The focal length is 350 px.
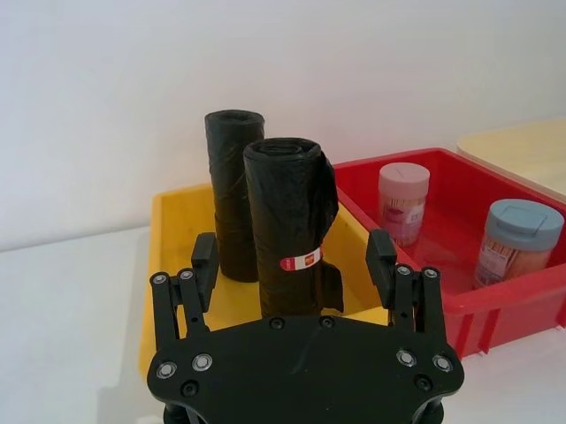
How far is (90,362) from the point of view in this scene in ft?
0.95

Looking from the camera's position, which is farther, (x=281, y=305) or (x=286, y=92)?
(x=286, y=92)

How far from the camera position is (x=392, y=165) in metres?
0.40

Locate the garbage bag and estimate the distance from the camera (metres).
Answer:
[286,221], 0.216 metres

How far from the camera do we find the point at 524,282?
236mm

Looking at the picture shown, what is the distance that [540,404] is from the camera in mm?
236

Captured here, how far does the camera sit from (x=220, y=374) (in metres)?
0.10

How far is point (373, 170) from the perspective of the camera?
0.45m

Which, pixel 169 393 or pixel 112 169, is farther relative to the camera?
pixel 112 169

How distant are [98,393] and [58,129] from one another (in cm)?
28.1

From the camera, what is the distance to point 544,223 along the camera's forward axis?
0.889 feet

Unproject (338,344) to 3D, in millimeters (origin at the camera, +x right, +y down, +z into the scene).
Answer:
(17, 40, 106)

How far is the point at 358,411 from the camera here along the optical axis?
0.09 meters

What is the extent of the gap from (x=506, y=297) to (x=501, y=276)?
0.265 ft

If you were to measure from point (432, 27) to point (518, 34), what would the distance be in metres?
0.15

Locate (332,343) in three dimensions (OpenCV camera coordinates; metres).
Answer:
(0.016, 0.040, 0.107)

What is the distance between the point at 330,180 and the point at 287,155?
0.03 metres
